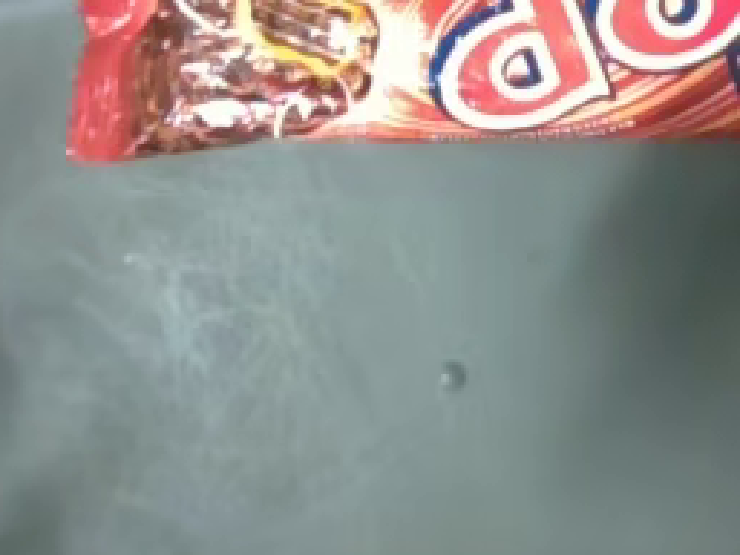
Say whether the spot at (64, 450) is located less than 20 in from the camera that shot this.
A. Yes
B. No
A
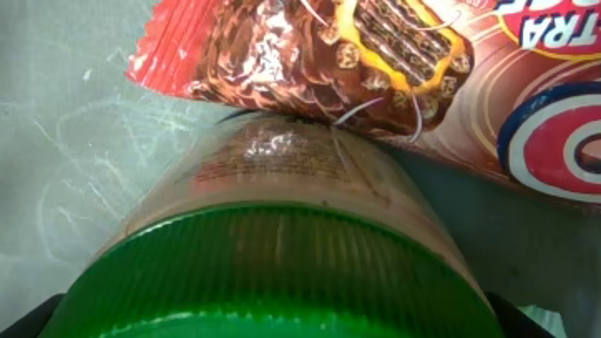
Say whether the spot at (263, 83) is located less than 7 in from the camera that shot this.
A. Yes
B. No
A
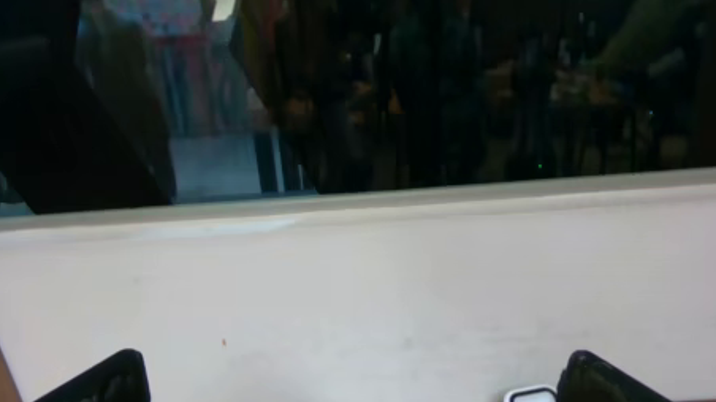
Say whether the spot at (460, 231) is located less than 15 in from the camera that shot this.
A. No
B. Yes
A
